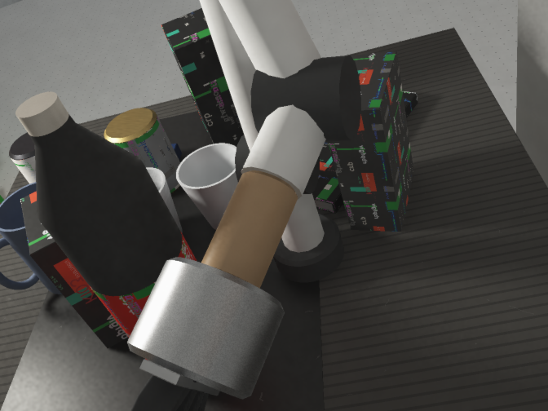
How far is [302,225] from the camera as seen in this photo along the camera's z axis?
0.584 metres

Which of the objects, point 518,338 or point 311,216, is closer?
point 518,338

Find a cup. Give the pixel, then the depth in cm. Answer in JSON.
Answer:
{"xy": [206, 173], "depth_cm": 72.7}

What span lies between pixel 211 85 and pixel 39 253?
0.348 metres

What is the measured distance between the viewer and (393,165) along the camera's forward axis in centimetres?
59.2

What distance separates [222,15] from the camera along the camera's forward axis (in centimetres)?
44.3

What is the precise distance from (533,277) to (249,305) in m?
0.341

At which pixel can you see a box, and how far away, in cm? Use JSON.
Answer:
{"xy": [204, 76], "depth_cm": 76.8}

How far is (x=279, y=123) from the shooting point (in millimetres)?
391

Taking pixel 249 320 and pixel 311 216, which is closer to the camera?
pixel 249 320

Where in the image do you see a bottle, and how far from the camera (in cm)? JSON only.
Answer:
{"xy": [100, 209], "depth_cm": 40.9}

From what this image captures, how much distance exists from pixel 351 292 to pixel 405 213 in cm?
12.4

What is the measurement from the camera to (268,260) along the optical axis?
1.233 ft

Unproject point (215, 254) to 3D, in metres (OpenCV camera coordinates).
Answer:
(-0.037, 0.031, 0.366)

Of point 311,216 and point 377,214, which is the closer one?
point 311,216

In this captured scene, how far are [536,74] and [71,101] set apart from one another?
6.898 ft

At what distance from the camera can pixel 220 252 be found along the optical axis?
1.197ft

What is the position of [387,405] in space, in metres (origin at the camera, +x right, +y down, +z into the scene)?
(0.099, 0.175, 0.500)

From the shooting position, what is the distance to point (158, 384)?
13.10 inches

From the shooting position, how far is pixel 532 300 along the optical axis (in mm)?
535
